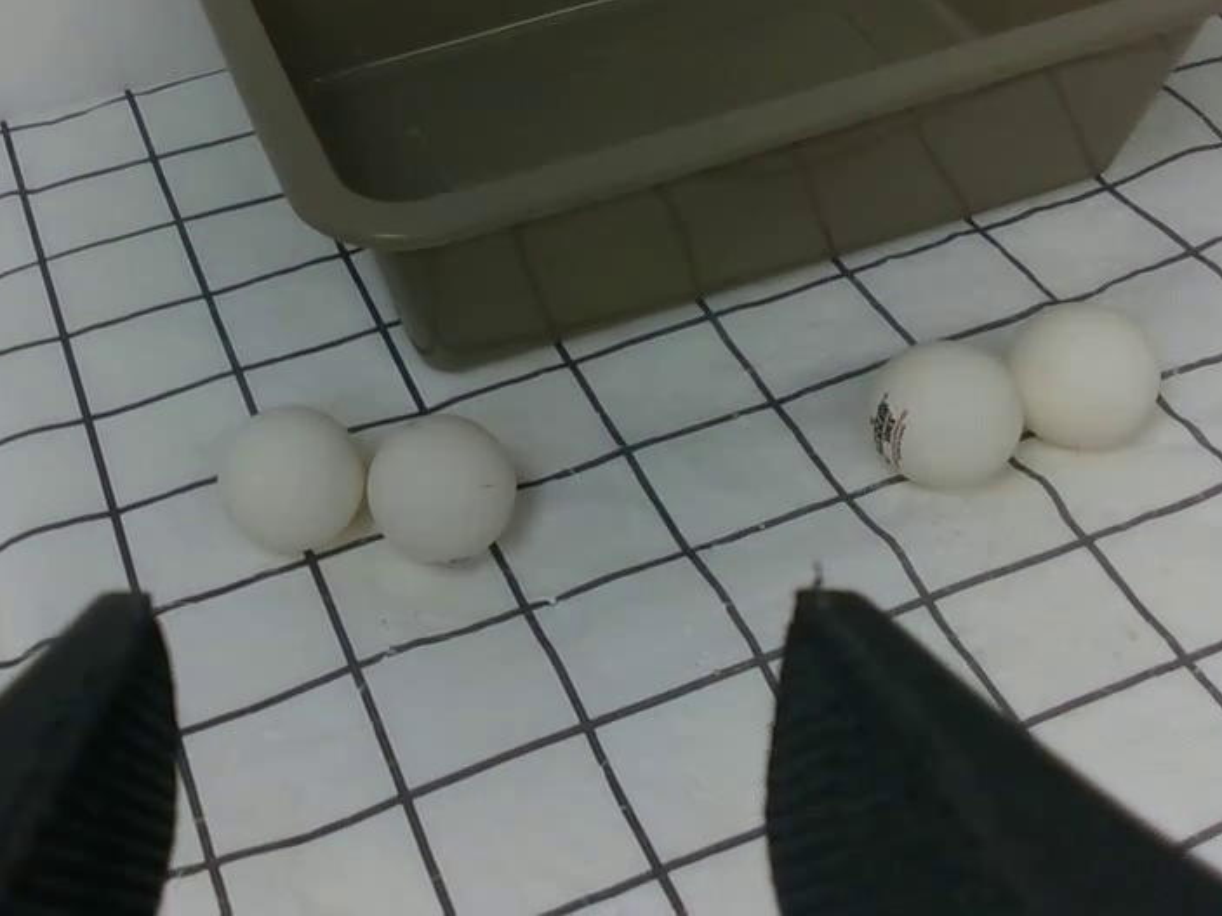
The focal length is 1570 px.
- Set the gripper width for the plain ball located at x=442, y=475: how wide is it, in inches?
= 1.6
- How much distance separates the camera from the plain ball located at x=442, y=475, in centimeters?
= 41.6
